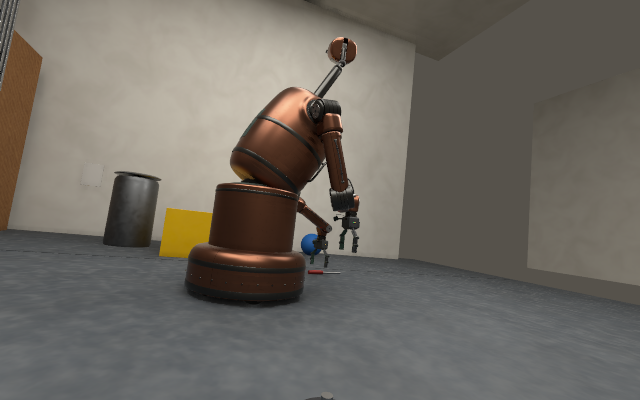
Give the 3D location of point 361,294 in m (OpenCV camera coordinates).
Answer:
(0.218, 0.497, 1.565)

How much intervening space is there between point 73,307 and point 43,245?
1.615 metres

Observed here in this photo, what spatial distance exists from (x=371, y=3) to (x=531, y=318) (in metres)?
4.063

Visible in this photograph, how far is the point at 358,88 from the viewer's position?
426.1 centimetres

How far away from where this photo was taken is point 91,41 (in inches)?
122.53

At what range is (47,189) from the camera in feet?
9.571

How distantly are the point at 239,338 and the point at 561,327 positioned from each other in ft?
4.611

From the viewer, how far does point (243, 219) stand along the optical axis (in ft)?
3.949

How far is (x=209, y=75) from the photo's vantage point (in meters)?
3.526

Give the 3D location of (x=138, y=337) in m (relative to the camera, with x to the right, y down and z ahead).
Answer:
(-0.453, 0.343, 0.743)

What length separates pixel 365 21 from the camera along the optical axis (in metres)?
4.292

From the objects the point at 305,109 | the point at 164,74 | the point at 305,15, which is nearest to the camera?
the point at 305,109

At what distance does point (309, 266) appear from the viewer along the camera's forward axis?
2.470 m

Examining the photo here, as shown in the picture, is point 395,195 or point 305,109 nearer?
point 305,109

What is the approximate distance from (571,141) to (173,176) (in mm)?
6671

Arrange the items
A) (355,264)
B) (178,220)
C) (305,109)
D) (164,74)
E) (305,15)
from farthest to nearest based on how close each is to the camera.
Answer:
(305,15) → (164,74) → (355,264) → (178,220) → (305,109)

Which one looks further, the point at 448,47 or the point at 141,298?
the point at 448,47

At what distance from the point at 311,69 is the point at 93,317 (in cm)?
383.1

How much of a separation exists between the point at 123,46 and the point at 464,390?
410.4 cm

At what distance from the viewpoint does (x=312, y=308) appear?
118.8cm

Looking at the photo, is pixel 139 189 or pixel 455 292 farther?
pixel 139 189

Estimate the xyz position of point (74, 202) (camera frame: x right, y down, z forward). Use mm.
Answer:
(-2467, 25, 2990)

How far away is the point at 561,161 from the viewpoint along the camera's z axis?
558.4 centimetres
